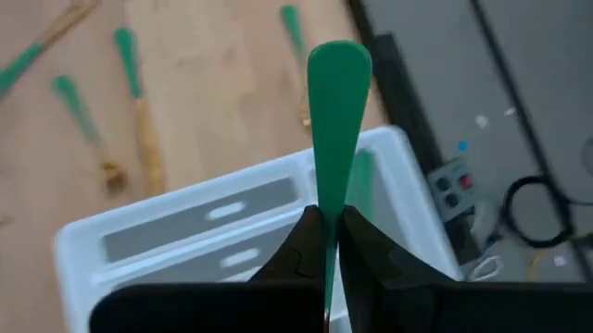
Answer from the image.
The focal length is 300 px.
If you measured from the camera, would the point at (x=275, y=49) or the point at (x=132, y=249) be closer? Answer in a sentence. That would be the point at (x=132, y=249).
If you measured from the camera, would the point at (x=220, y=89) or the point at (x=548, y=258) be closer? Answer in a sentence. That would be the point at (x=220, y=89).
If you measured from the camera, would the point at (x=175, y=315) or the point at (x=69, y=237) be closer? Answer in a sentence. That would be the point at (x=175, y=315).
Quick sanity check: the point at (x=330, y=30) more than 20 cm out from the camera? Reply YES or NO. YES.
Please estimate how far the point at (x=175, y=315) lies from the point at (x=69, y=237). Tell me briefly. Best guess: 34.1 cm.
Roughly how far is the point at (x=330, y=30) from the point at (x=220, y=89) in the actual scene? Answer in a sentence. That's roughly 17.9 cm.
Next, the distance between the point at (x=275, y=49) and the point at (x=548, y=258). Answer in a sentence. I get 161.1 cm.
